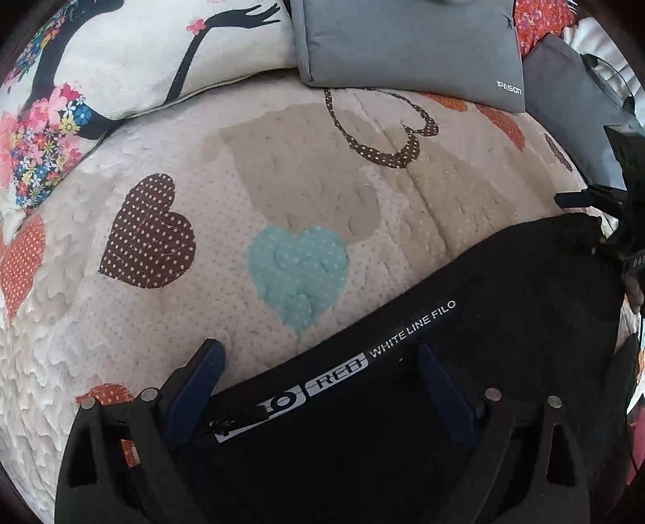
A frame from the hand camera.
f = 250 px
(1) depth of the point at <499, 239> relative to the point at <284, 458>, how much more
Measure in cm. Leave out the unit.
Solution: 4.2
